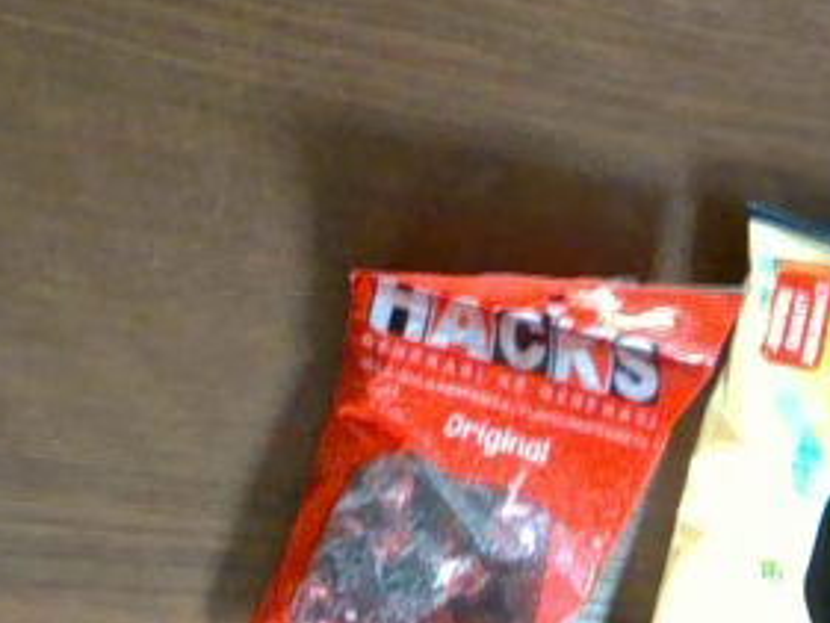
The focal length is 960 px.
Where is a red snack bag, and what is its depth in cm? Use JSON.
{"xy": [524, 379], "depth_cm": 27.8}
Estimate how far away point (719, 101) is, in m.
0.302
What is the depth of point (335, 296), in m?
0.300
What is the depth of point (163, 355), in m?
0.298
